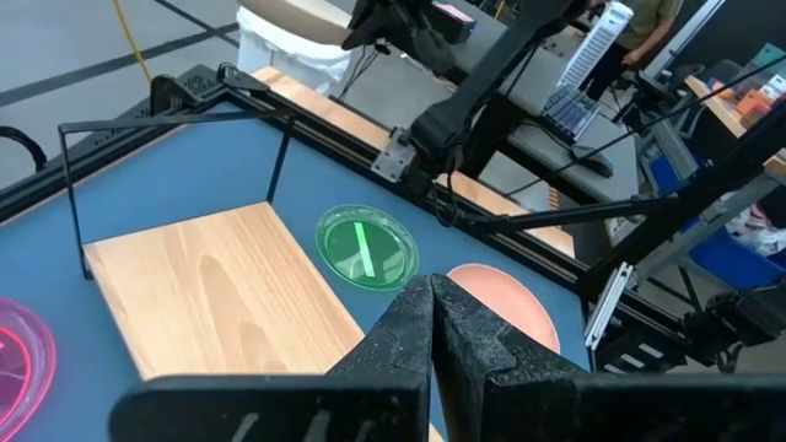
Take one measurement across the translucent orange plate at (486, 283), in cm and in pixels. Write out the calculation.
True size: about 17.0 cm
Edge pixels: (464, 264), (557, 335)
Size in pixels = sqrt((557 - 464)^2 + (335 - 264)^2) = 117 px
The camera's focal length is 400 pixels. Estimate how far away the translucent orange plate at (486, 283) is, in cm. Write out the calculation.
Distance = focal length * true size / size in pixels = 400 * 17.0 / 117 = 58.1 cm
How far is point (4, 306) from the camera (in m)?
0.348
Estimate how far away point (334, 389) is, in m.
0.035
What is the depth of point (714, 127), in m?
2.359
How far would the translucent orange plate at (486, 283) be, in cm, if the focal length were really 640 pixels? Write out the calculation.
Distance = focal length * true size / size in pixels = 640 * 17.0 / 117 = 93.0 cm
